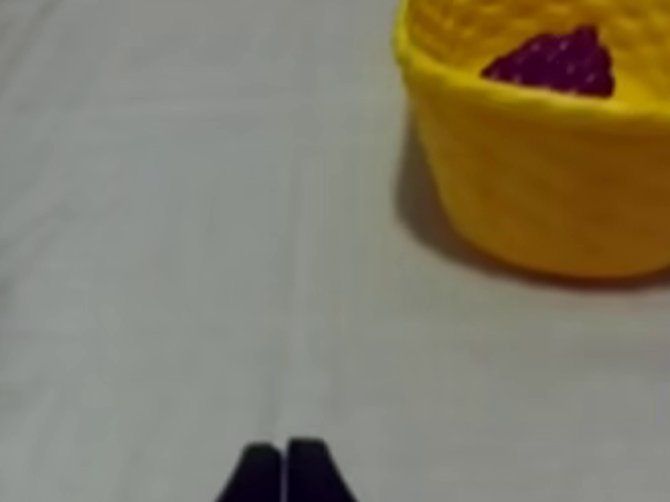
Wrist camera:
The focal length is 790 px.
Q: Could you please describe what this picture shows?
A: A yellow basket with a bumpy purple object inside sits at the upper right of a pale surface, with the dark tips of a gripper visible at the bottom edge.
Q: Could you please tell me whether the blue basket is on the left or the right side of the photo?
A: The basket is on the right side, but it is yellow rather than blue.
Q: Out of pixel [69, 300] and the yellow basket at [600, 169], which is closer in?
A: the yellow basket at [600, 169]
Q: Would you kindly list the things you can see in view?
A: Yellow basket, bumpy purple object, pale surface, dark gripper tips
